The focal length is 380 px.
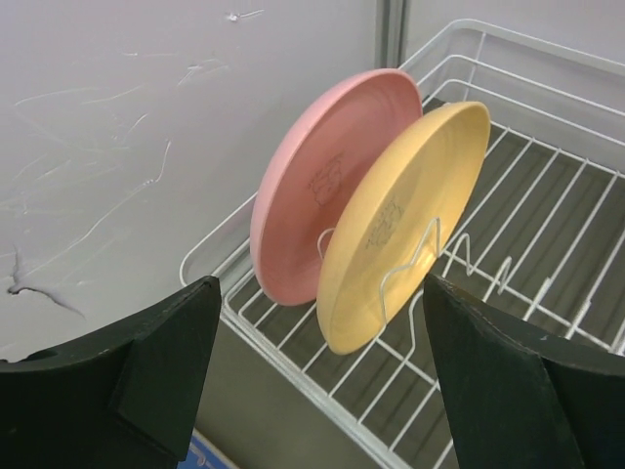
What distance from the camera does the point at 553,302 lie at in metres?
0.34

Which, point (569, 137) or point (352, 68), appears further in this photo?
point (352, 68)

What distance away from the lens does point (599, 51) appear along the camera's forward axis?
0.36m

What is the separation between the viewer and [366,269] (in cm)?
29.8

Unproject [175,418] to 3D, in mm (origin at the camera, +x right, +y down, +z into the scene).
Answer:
(-39, 51, 105)

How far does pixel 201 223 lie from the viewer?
1.327 feet

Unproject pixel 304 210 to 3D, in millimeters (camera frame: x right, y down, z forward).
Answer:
(-10, -18, 287)

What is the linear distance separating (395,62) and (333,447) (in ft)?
1.49

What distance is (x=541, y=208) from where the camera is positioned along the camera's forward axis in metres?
0.40

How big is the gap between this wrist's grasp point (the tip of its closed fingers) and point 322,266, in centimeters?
6.4

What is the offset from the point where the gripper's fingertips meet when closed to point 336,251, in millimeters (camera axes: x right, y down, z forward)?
(9, -10, 55)

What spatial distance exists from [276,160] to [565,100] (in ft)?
1.14

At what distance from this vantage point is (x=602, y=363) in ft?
0.21

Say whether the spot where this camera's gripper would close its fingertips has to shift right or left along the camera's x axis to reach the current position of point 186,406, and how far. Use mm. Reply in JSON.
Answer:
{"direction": "left", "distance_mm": 40}

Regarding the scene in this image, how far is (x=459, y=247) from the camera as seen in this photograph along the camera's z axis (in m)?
0.39

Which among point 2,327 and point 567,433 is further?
point 2,327

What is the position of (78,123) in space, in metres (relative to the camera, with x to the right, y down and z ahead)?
(-0.164, -0.076, 0.259)

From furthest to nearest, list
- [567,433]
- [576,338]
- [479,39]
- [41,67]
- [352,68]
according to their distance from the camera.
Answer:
[352,68]
[479,39]
[576,338]
[41,67]
[567,433]

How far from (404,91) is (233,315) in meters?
0.25

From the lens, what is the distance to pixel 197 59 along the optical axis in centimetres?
30.3

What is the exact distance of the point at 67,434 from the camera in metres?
0.06

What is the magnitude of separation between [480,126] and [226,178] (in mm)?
249

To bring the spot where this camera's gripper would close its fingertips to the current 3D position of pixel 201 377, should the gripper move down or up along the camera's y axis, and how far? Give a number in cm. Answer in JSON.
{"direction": "down", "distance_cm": 2.9}

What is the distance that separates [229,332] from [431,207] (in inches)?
8.69

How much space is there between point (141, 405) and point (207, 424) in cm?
27.0

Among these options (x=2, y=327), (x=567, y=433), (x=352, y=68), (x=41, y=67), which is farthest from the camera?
(x=352, y=68)
